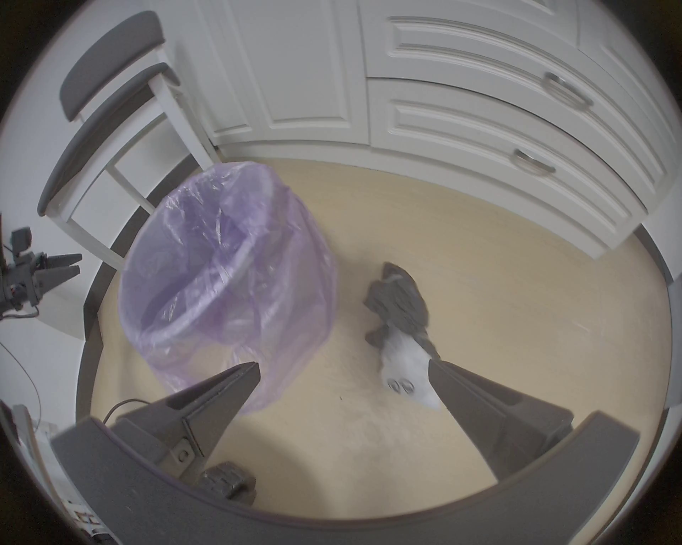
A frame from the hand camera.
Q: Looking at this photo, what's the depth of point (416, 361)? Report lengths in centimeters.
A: About 21.8 centimetres from the camera.
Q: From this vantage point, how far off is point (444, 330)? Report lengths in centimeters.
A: That's 29.4 centimetres.
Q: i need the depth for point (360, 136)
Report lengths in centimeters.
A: About 42.5 centimetres.
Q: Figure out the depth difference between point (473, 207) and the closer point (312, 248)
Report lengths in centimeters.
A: Roughly 25.1 centimetres farther from the camera.
